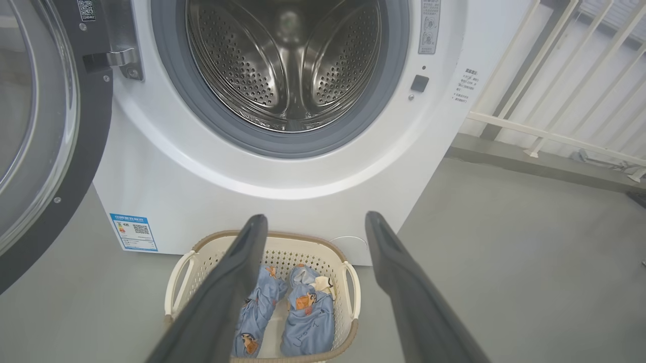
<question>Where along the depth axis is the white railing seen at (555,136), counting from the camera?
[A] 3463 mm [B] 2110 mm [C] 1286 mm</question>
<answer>C</answer>
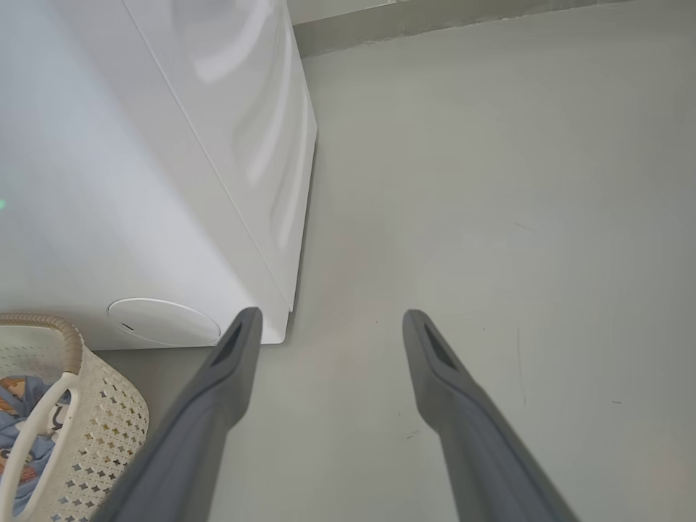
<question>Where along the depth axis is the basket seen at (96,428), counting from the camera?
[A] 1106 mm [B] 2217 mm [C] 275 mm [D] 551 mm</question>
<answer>C</answer>
